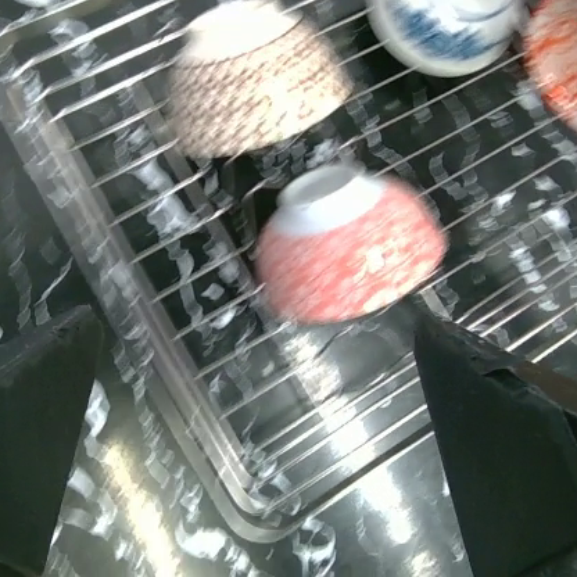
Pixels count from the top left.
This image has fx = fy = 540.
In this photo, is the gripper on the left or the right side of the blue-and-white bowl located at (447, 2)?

Left

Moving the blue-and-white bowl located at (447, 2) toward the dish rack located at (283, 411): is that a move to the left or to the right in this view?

Left

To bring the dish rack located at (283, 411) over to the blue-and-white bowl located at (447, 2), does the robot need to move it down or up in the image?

Up

